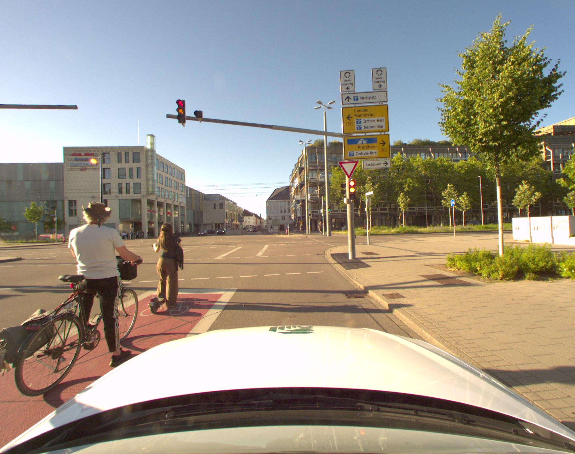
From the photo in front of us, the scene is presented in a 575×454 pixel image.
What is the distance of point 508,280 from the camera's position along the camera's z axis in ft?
19.7

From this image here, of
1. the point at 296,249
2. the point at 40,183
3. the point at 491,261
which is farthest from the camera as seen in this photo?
the point at 40,183

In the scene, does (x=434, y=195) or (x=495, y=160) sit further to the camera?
(x=434, y=195)

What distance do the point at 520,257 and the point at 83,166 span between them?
249 ft

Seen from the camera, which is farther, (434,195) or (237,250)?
(434,195)

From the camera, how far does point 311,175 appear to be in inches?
2639

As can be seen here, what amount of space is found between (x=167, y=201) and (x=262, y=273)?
73.3 m

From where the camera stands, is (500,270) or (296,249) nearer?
(500,270)

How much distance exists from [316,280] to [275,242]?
15.3m

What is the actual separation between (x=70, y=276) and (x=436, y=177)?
77.4m

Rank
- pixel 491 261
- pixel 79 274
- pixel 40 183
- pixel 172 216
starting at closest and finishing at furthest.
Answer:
pixel 79 274
pixel 491 261
pixel 40 183
pixel 172 216

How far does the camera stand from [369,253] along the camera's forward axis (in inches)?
512

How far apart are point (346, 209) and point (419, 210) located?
19522 millimetres

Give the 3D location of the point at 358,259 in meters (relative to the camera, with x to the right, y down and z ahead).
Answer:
(2.87, 1.32, 10.88)

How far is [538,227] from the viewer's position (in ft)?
48.3

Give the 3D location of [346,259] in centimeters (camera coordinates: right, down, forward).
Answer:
(244, 134, 1103)

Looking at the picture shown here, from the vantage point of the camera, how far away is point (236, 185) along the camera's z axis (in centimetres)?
3411

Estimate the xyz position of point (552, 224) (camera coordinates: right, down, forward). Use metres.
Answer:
(13.84, -0.14, 14.01)

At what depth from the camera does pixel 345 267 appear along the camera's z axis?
9.18 m

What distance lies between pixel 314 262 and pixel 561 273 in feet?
22.7

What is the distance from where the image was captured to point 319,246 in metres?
18.4

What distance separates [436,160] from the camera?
2312 inches

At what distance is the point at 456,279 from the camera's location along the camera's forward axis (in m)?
6.38
